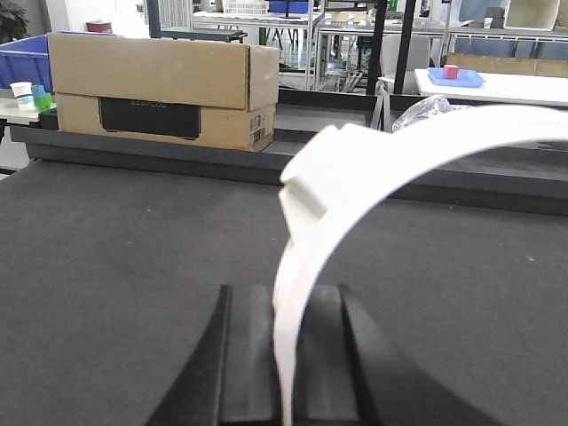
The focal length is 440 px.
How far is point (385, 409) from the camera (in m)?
0.07
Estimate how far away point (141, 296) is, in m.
0.64
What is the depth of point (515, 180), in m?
0.85
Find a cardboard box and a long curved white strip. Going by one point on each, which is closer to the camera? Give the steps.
Cardboard box: pixel (208, 93), depth ≈ 93.3 cm
Long curved white strip: pixel (350, 168), depth ≈ 9.8 cm
Comparison: 9.8 < 93.3
Closer to the camera: long curved white strip
